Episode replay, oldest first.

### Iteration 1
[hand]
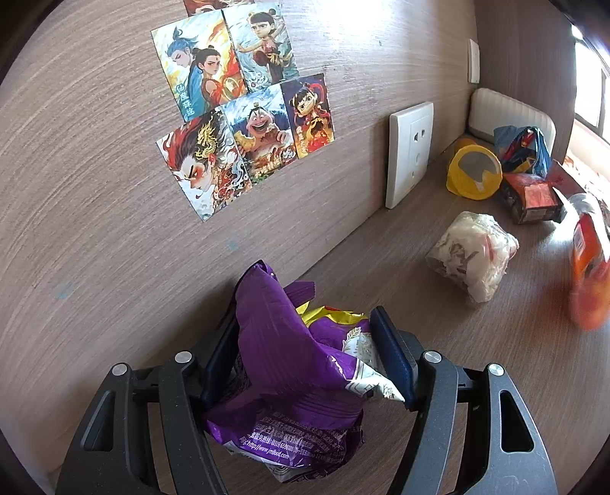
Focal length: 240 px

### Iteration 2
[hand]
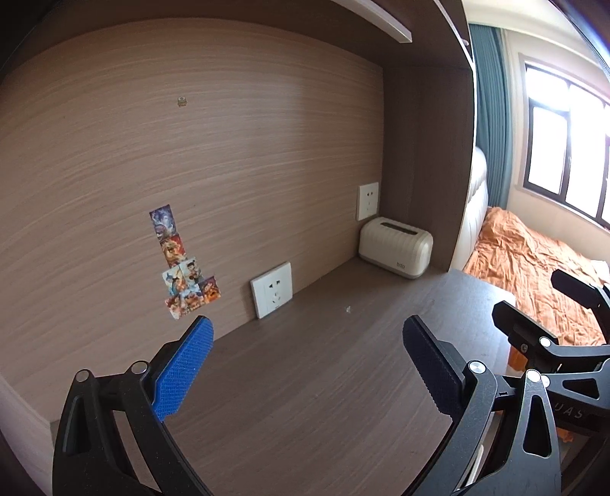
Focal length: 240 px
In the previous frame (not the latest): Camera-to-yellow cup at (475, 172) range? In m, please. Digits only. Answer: 0.175
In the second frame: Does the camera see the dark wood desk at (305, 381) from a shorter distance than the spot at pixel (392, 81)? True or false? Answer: True.
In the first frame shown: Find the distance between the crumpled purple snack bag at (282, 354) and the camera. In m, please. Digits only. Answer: 0.069
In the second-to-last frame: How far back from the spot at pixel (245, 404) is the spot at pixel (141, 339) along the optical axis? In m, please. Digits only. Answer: 0.032
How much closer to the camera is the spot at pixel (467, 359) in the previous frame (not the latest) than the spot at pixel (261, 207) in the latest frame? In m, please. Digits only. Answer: 0.241
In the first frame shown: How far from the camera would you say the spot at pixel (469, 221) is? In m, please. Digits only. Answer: 0.125
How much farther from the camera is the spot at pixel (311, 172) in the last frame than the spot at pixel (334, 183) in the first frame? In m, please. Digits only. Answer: 0.248
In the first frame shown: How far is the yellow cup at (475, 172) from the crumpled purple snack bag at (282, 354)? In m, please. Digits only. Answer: 0.233
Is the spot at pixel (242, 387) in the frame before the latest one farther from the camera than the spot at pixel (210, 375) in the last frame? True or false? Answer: False.
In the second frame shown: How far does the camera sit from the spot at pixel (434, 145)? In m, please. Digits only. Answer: 0.428
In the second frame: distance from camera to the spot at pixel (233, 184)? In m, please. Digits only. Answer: 0.298
